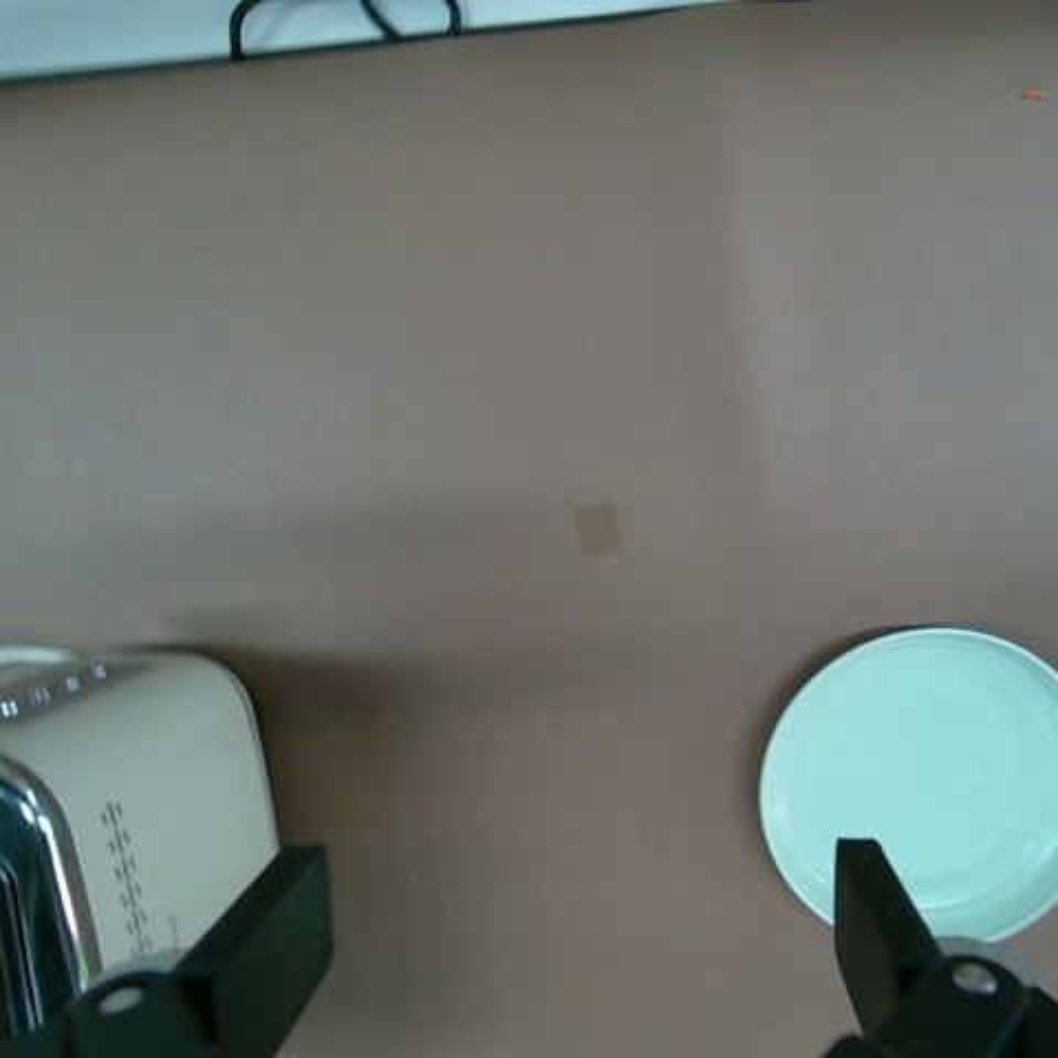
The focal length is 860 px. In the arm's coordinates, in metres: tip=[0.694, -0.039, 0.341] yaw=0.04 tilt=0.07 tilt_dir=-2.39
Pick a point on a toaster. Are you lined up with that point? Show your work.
Toaster: at (102, 803)
Spot straight below the gripper: (657, 564)
Error right in the picture ≈ -0.244 m
Error up in the picture ≈ -0.081 m
Picture right, in the arm's axes = (cos(yaw), sin(yaw)) = (cos(0.04), sin(0.04)) = (0.999, 0.040)
Picture up, in the arm's axes = (-sin(yaw), cos(yaw)) = (-0.040, 0.999)
Move = error right × picture right + error up × picture up = -0.244 × (0.999, 0.040) + (-0.081) × (-0.040, 0.999) = (-0.241, -0.091) m
Goal = tip + move = (0.694, -0.039) + (-0.241, -0.091) = (0.453, -0.130) m
Distance to move = √((-0.241)² + (-0.091)²) = 0.258 m
Lined up (within 0.02 m)? 0.258 ≥ 0.02, so no
